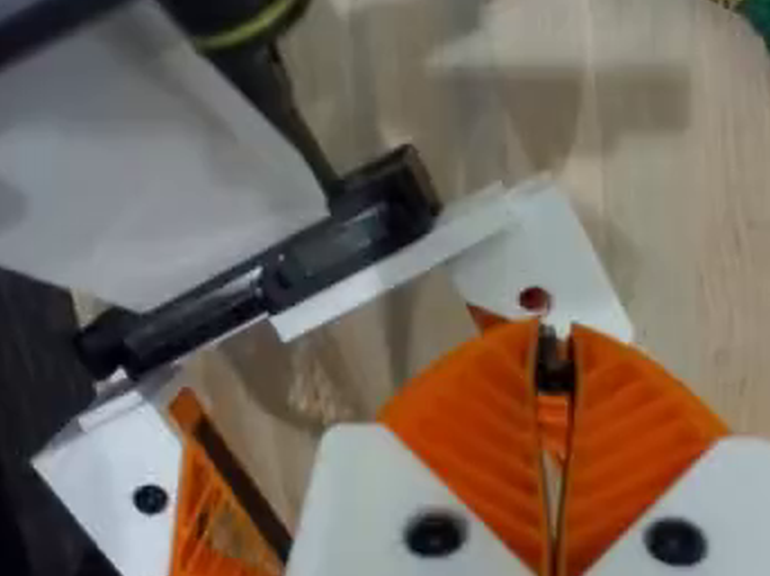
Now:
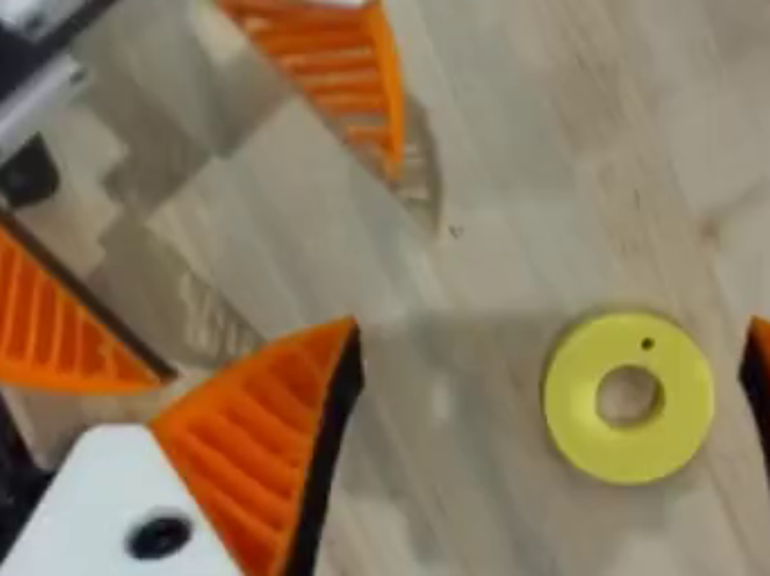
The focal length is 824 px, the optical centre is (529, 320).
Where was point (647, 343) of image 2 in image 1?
hidden
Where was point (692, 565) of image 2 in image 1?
out of view
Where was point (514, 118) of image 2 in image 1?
[656, 283]
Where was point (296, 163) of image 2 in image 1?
hidden
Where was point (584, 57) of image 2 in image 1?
[742, 244]
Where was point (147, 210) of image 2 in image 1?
hidden
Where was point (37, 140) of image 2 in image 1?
hidden
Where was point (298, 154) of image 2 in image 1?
hidden
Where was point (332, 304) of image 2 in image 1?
hidden
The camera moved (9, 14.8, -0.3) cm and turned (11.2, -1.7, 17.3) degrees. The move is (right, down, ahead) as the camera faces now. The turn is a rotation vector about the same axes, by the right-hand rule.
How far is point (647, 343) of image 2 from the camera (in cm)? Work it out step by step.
Same point in image 1: hidden, so can't triangulate
Estimated depth ≈ 42.7 cm
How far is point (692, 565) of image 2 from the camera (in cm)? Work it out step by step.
Same point in image 1: out of view, so can't triangulate
Estimated depth ≈ 44.3 cm
